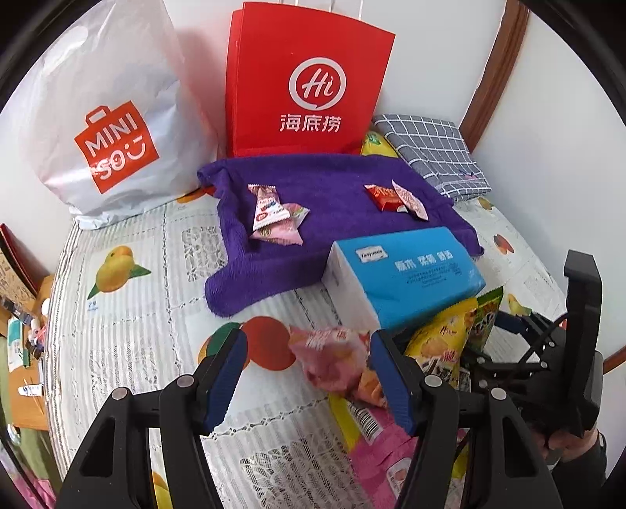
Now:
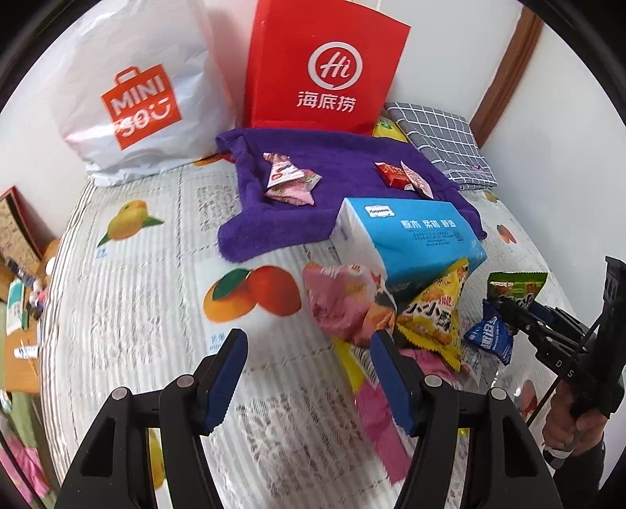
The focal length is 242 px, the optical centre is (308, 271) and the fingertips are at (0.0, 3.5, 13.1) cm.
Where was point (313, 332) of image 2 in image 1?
[308, 386]
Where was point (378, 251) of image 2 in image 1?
[370, 302]
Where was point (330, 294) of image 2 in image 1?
[320, 362]
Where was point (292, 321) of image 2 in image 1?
[287, 376]
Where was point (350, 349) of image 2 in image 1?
[346, 406]
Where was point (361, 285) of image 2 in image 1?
[350, 351]
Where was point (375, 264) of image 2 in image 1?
[368, 315]
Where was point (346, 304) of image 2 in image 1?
[338, 369]
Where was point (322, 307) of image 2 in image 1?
[314, 373]
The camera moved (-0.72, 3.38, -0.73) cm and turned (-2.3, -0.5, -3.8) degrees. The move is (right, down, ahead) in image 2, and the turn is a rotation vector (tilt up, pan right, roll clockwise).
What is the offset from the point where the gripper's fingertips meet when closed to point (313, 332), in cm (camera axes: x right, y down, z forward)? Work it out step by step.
Match in image 1: (308, 386)
Lens distortion: too large to triangulate
Depth ~ 18.9 cm
Right of the camera = (x - centre x) * depth / focal length = (313 - 308) * 18.9 / 242 = 0.4 cm
Down from the camera = (y - centre y) * depth / focal length = (332 - 271) * 18.9 / 242 = 4.8 cm
Offset = (right, down, depth) - fingertips = (0.4, 4.8, 18.9) - (0.0, 3.5, 13.1) = (0.4, 1.3, 5.8) cm
Between the fingers? no
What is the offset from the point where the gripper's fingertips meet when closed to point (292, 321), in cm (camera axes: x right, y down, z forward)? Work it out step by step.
Match in image 1: (287, 376)
Lens distortion: too large to triangulate
Depth ~ 19.1 cm
Right of the camera = (x - centre x) * depth / focal length = (292 - 308) * 19.1 / 242 = -1.3 cm
Down from the camera = (y - centre y) * depth / focal length = (321 - 271) * 19.1 / 242 = 3.9 cm
Offset = (right, down, depth) - fingertips = (-1.3, 3.9, 19.1) - (0.0, 3.5, 13.1) = (-1.3, 0.4, 6.0) cm
Between the fingers? no
